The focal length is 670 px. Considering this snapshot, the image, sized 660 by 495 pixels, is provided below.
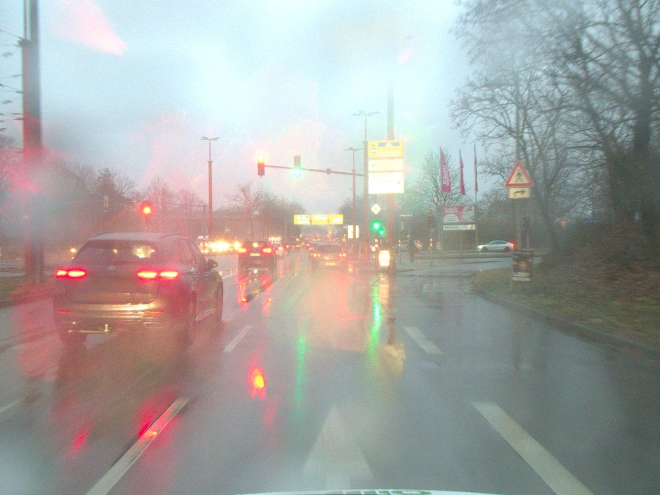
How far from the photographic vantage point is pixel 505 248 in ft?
64.7

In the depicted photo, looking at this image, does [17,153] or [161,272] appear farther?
[17,153]

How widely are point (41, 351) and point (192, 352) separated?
1.86 meters

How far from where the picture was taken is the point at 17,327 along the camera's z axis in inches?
332

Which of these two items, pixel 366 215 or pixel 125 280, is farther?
pixel 366 215

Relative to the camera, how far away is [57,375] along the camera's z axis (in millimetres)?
8470

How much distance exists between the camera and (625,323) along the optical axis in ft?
38.0

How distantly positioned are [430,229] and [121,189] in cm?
3037

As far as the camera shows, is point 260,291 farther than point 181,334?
Yes

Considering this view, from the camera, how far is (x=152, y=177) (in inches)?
342

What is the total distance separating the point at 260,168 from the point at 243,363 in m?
30.0

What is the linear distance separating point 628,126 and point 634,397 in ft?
47.7

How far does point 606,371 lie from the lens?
815cm

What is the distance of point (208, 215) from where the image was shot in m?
71.4

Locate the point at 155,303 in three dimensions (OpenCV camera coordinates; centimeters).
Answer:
(-224, 69, 861)

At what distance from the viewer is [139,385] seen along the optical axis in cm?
843

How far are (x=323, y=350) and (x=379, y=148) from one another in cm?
1146

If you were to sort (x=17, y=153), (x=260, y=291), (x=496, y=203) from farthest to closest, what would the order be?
(x=260, y=291)
(x=17, y=153)
(x=496, y=203)

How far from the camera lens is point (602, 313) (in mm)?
13191

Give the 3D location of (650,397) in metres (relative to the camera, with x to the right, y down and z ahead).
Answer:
(3.33, 1.49, 6.87)

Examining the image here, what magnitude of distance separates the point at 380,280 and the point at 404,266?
149 cm

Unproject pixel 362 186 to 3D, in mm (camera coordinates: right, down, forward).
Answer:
(1846, -3346, 38068)

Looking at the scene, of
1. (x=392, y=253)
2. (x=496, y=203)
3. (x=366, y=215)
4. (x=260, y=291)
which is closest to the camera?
(x=496, y=203)
